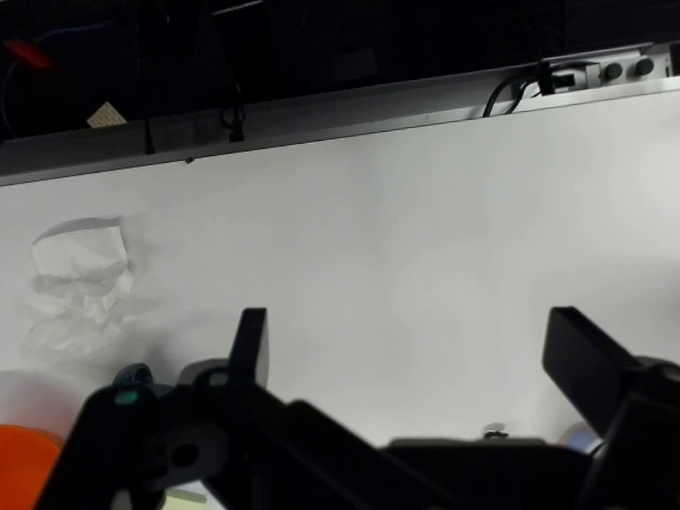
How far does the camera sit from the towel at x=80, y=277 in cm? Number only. 61.6
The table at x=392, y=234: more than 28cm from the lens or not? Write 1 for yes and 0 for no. 1
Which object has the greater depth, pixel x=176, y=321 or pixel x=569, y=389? pixel x=176, y=321
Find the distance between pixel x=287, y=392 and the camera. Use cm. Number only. 65.4
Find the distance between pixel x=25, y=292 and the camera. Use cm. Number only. 62.5
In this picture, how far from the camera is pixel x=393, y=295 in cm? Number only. 65.8
